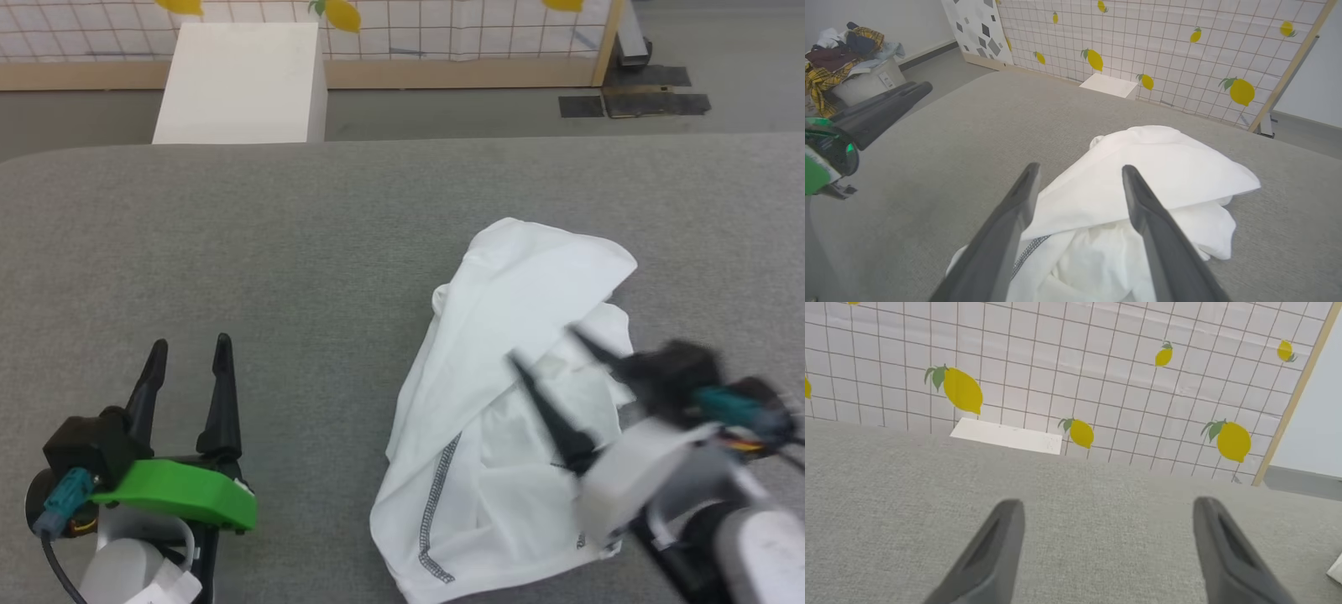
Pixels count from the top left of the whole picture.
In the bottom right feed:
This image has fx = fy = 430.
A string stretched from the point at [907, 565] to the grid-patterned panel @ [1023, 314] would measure 65.7 centimetres.
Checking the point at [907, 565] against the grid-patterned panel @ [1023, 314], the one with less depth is the point at [907, 565].
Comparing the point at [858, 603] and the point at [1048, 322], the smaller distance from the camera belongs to the point at [858, 603].
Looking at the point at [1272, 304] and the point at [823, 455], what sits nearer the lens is the point at [823, 455].
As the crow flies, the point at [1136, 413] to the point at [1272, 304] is 32.6 centimetres.
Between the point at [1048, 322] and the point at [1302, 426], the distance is 72.1 centimetres.
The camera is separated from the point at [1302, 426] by 108.9 centimetres.
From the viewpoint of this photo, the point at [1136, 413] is 90.2 centimetres away.
